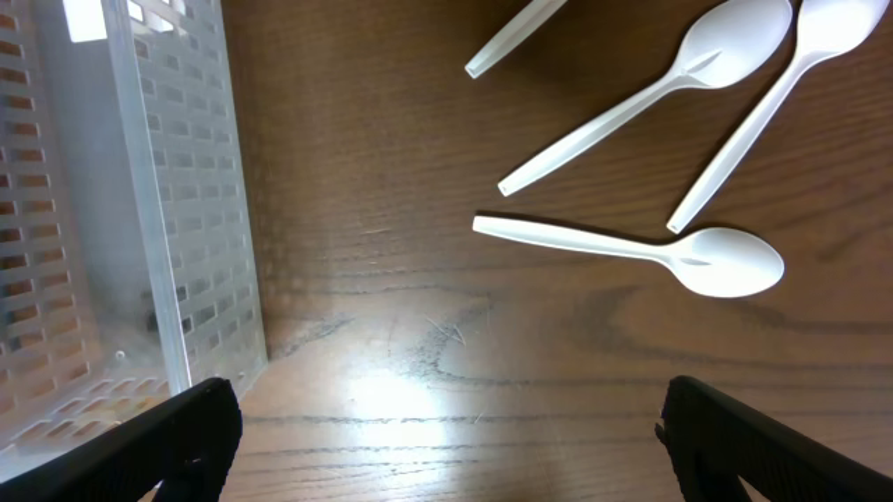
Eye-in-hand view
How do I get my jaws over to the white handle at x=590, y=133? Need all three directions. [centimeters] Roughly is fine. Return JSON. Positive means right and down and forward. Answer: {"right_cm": 8, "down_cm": -3, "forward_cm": 17}
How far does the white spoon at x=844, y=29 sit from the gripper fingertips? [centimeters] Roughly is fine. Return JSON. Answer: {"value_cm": 27}
